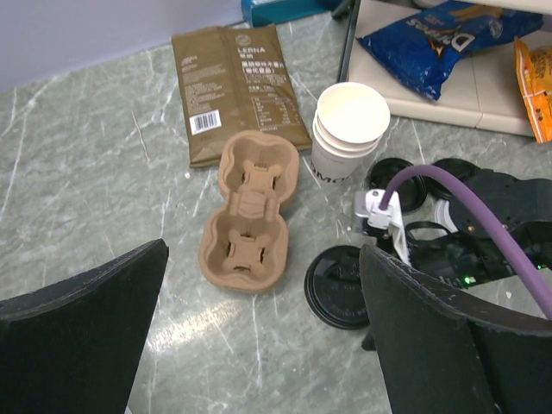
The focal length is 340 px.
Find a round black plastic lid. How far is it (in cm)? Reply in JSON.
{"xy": [461, 168], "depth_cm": 51.8}
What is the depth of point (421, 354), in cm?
8.6
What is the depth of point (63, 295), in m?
0.084
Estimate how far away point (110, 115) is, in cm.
55.3
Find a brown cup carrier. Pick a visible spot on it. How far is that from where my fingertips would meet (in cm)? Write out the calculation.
Where the fingertips would meet: at (261, 249), depth ≈ 14.9 cm
Brown cup carrier: at (246, 236), depth ≈ 46.1 cm
Forward = object depth - fingertip depth = 46.1 - 14.9 = 31.2 cm
Right of the fingertips ≈ -3.3 cm
Down from the fingertips ≈ 2.0 cm
Total distance = sqrt(forward^2 + right^2 + down^2) = sqrt(31.2^2 + (-3.3)^2 + 2.0^2) = 31.4 cm
